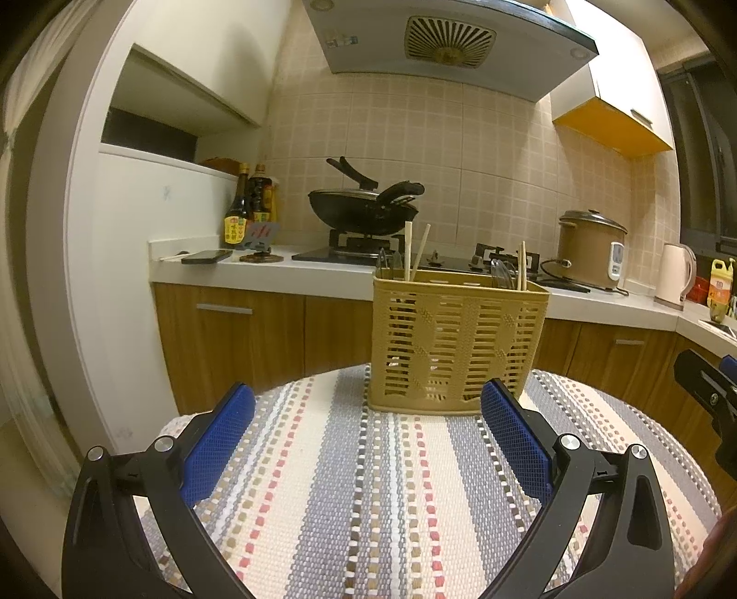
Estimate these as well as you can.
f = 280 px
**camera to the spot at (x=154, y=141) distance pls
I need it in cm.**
It's 69.3 centimetres away.

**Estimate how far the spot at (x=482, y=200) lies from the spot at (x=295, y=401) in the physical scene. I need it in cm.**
I get 101.5 centimetres.

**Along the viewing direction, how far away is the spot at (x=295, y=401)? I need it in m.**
0.306 metres or so.

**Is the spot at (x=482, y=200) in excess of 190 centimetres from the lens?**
no

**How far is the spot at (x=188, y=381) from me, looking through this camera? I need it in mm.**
I'd estimate 605 millimetres.

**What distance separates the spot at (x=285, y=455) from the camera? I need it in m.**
Somewhere near 0.223 metres.

